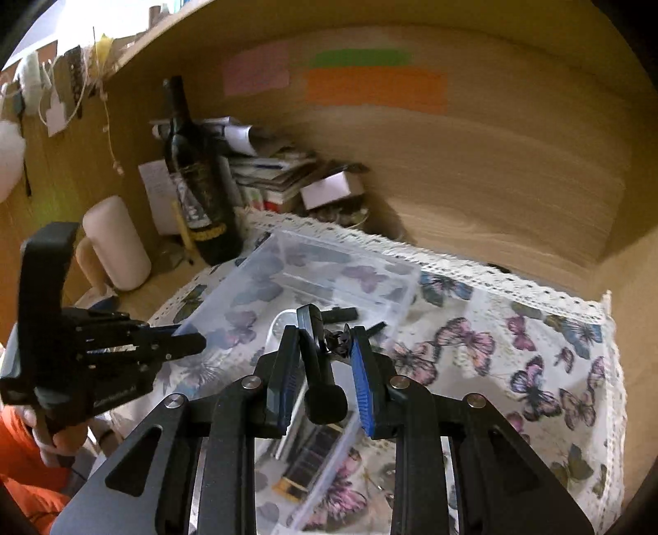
which is deeper the spot at pixel (255, 161) or the spot at pixel (439, 114)
Answer:
spot at pixel (255, 161)
please estimate depth for the bin at (329, 263)
I need it in cm. Digits only.
Answer:
30.5
